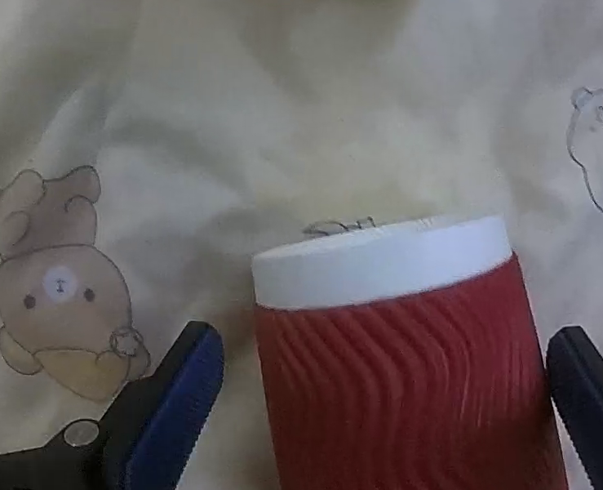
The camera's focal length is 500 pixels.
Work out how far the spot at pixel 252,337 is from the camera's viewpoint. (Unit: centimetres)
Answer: 14.2 centimetres
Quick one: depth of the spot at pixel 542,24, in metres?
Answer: 0.117 metres
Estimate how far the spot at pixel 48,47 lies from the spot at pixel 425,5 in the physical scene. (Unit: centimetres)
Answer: 10.2 centimetres
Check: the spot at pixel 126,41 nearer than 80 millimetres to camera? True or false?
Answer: false
